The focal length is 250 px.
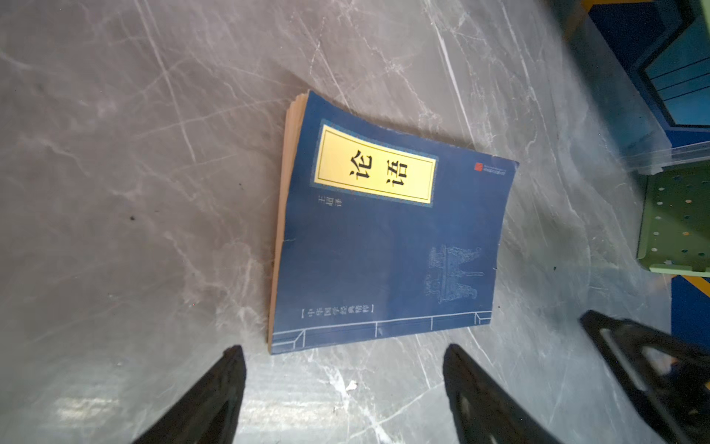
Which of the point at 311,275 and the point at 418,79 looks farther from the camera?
the point at 418,79

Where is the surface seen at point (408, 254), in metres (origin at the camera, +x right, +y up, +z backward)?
(0.044, -0.024, -0.175)

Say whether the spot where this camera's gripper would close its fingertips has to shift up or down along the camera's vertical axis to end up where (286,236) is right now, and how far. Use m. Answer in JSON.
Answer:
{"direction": "up", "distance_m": 0.041}

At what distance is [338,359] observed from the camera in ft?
0.524

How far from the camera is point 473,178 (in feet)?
0.641

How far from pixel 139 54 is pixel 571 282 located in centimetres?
44.8

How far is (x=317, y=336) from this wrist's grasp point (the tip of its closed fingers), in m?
0.054

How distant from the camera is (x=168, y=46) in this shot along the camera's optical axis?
0.413 feet

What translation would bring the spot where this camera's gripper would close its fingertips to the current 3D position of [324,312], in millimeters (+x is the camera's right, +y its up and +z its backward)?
(-12, -1, -51)

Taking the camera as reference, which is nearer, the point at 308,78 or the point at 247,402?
the point at 247,402

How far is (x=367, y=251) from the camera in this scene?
0.522ft

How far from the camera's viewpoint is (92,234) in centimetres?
10.9

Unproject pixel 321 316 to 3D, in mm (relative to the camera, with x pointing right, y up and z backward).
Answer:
(-14, -53, -144)

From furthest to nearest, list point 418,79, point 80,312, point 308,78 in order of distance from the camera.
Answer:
point 418,79 → point 308,78 → point 80,312

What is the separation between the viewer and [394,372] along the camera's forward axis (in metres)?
0.179

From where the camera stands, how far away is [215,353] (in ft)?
0.421

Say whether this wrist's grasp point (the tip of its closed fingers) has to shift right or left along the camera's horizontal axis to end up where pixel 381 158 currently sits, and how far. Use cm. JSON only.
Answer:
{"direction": "right", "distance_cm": 2.4}

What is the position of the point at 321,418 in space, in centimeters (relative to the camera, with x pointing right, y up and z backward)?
(-1.5, -11.5, -15.2)

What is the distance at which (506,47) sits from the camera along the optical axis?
0.267 metres

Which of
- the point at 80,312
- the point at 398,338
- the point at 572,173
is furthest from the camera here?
the point at 572,173

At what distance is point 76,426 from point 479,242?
25.3cm

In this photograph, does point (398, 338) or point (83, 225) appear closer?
point (83, 225)

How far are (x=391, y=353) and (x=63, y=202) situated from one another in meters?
0.196

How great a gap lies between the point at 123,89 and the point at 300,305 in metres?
0.131

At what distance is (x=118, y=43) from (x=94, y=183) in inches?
2.48

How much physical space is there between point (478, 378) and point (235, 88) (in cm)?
16.5

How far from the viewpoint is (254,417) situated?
13.5 cm
